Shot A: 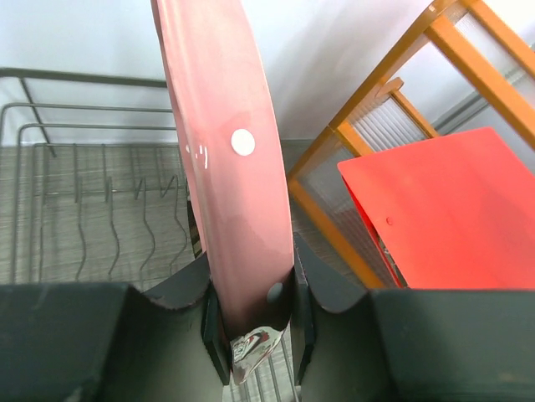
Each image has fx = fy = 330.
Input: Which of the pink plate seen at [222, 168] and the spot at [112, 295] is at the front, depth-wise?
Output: the spot at [112, 295]
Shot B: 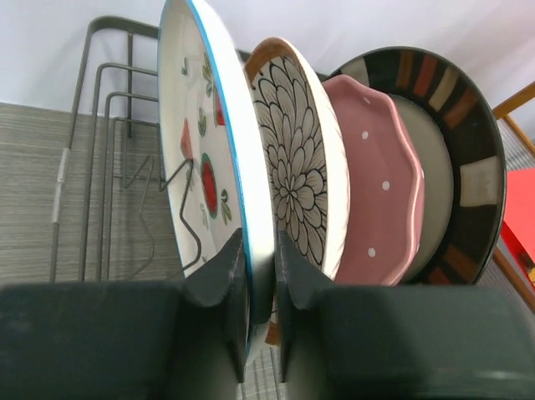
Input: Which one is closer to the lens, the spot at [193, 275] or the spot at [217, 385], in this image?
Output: the spot at [217, 385]
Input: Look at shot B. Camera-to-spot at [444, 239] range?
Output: 0.201 meters
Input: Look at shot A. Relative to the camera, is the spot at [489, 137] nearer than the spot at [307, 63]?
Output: no
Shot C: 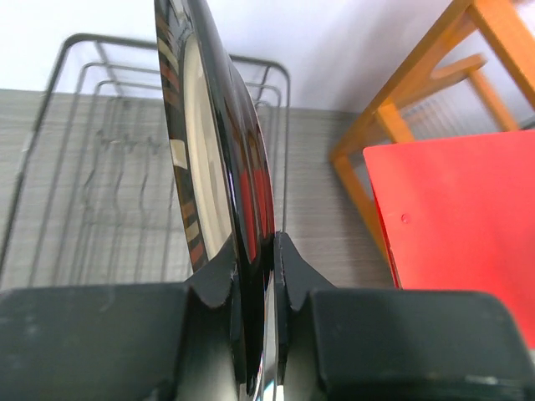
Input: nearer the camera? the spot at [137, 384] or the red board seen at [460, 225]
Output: the spot at [137, 384]
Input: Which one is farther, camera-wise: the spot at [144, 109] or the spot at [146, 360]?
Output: the spot at [144, 109]
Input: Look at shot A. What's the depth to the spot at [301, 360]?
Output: 0.086 meters
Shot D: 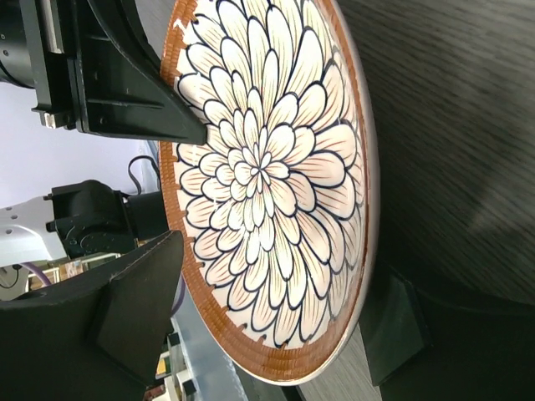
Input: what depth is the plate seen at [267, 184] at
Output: 0.183 meters
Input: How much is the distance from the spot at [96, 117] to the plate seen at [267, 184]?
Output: 0.135 meters
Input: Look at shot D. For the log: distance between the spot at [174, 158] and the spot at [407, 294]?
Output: 0.206 meters
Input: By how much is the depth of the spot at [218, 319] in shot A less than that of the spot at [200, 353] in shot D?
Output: 0.483 meters
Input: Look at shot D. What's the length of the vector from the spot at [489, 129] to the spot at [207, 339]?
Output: 0.487 meters
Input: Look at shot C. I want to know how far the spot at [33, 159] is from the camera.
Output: 0.421 meters
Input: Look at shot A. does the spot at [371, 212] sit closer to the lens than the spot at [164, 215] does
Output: yes
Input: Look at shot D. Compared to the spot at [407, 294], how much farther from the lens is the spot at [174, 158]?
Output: 0.166 meters
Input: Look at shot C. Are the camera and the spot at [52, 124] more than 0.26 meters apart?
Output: yes
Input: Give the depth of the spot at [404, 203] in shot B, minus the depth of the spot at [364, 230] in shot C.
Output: -0.277 meters
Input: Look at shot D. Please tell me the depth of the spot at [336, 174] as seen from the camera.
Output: 0.139 meters
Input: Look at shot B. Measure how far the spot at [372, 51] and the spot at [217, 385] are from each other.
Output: 0.257 meters
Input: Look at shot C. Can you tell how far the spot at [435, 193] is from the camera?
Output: 0.308 meters
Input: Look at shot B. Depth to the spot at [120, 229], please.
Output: 0.286 meters
